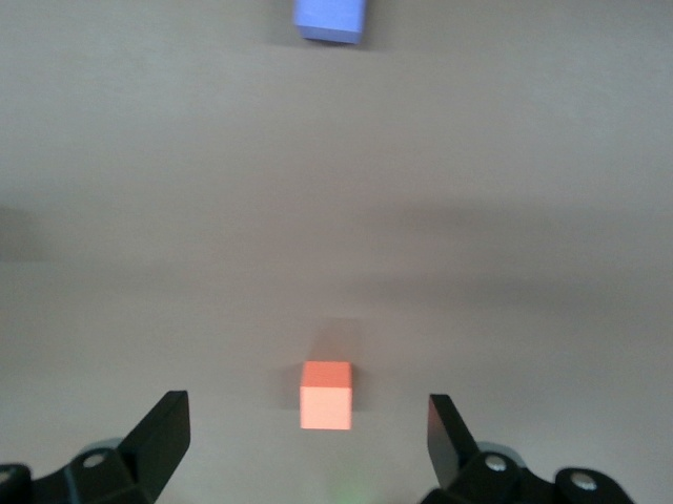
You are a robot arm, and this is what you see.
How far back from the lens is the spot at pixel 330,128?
About 0.458 m.

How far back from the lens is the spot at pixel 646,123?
About 0.456 m.

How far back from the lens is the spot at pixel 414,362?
About 0.554 m.

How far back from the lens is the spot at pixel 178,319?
About 0.533 m.

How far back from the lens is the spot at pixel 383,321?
About 0.534 m.

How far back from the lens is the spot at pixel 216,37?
About 0.429 m.

